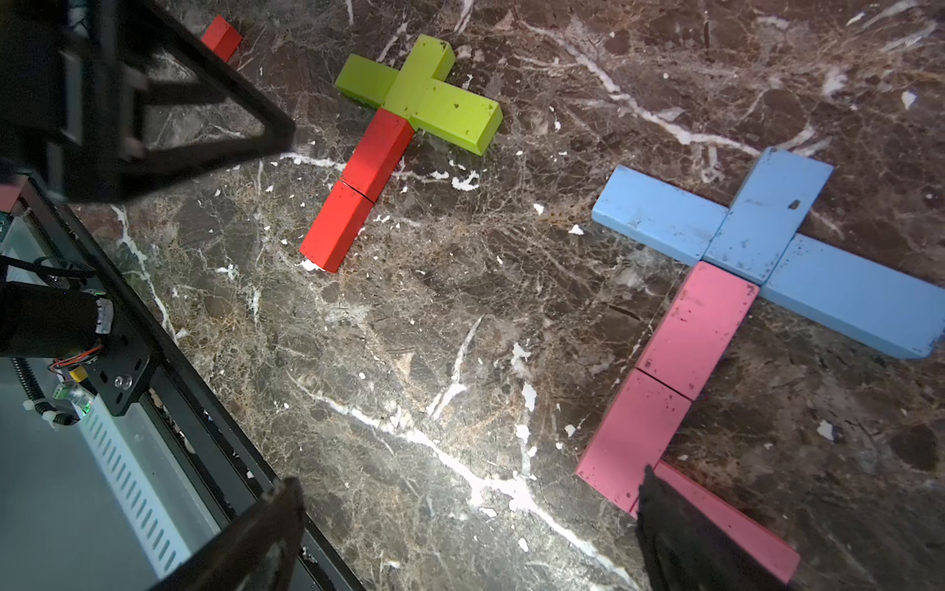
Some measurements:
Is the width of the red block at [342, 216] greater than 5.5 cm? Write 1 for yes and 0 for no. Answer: 0
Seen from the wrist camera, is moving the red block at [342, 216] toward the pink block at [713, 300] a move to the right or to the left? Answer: right
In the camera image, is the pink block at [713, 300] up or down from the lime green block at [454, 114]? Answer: down
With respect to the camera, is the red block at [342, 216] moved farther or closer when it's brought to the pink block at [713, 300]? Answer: closer
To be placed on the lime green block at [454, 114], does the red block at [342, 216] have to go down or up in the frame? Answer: up
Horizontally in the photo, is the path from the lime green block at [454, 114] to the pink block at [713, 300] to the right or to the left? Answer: right
